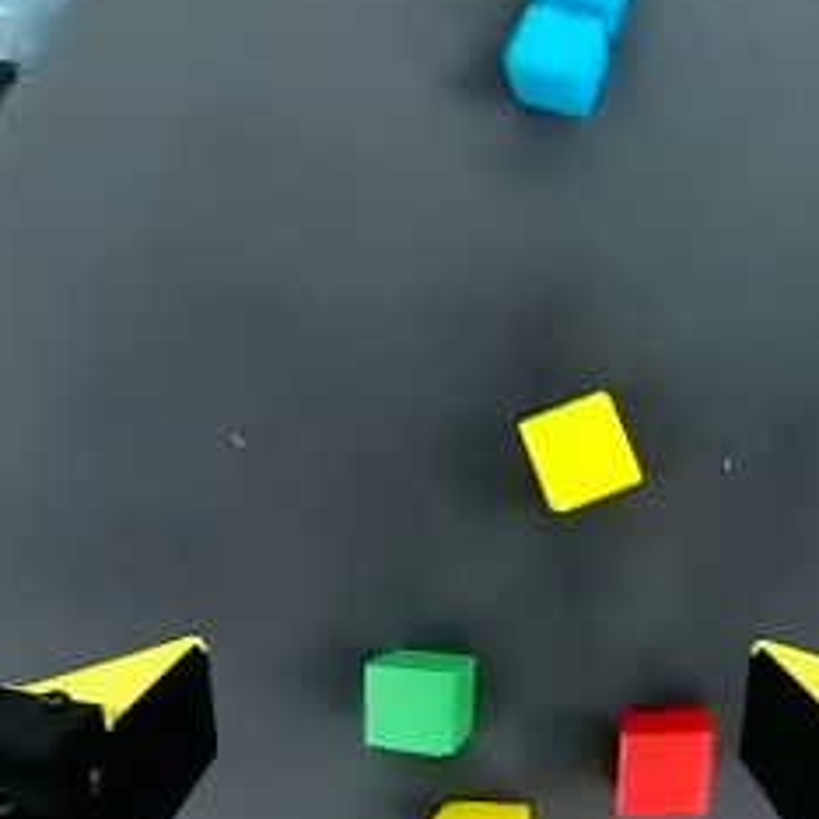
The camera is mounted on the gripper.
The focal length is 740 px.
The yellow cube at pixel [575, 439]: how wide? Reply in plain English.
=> Best guess: 1.2 inches.
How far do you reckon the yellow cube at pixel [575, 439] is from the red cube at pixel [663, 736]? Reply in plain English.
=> Approximately 3.9 inches.
